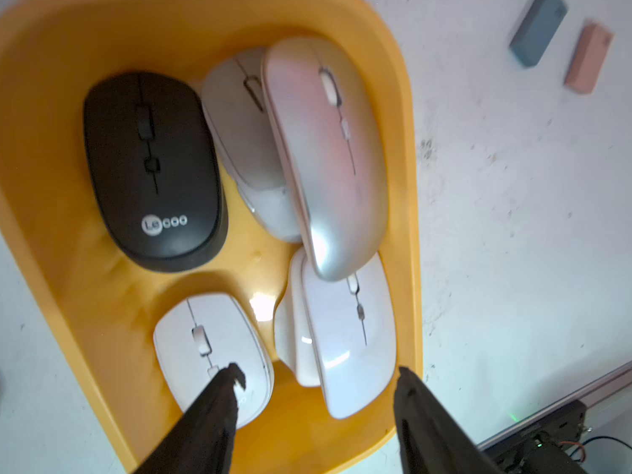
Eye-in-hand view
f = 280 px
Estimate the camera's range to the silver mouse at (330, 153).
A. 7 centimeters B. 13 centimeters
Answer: B
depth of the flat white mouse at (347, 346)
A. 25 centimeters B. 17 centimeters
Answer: B
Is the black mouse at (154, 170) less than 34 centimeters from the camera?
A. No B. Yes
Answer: B
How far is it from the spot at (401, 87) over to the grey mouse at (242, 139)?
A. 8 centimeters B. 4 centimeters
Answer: A
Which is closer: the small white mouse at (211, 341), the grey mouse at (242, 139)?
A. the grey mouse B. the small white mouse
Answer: A
